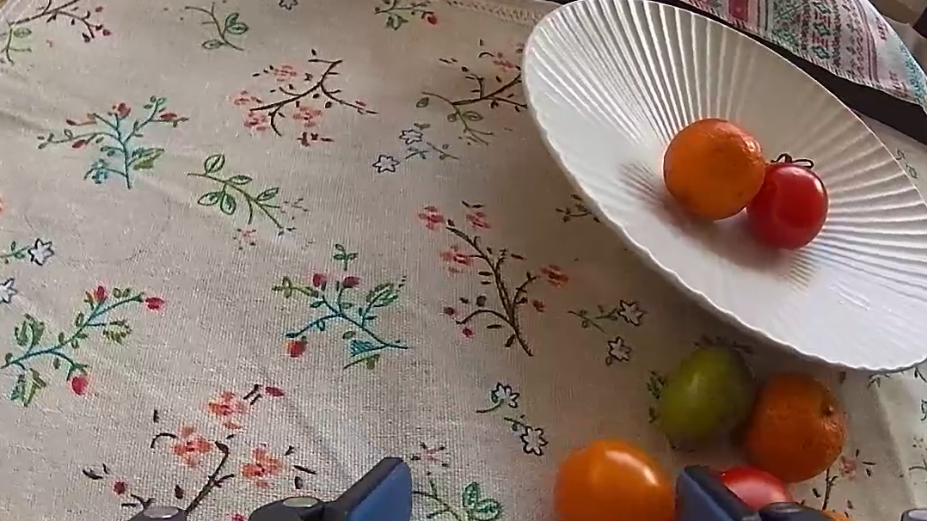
Operator: Which side of the red cherry tomato located at 788,210 would I tap, left or right as seen in the image, to move it farther from the orange tomato located at 612,500?
Robot: left
Operator: Going by the picture, should the orange tomato located at 612,500 be shifted right or left to make it more off-centre?
Robot: right
Operator: Which side of the tangerine located at 713,163 would you tap to send it toward the middle of the picture, left or right?
Robot: right
Operator: Suppose the tangerine located at 713,163 moved straight down the image without any sideways drift. Would it end up in the left half of the frame?
Robot: no
